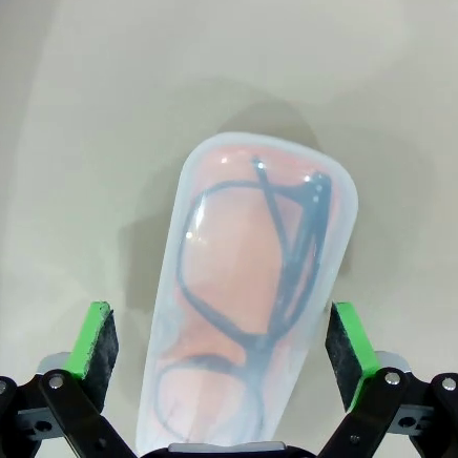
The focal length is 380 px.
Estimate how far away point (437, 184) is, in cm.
14.8
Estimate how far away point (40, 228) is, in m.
0.151
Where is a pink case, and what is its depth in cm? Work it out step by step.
Position in the image: (255, 270)
Endpoints: (159, 285), (319, 318)
Size in the image = sqrt((319 - 159)**2 + (318 - 285)**2) = 163 px
True size ~ 6.9 cm
Distance from the camera = focal length * true size / size in the image = 380 * 6.9 / 163 = 16.1 cm
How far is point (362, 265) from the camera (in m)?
0.157
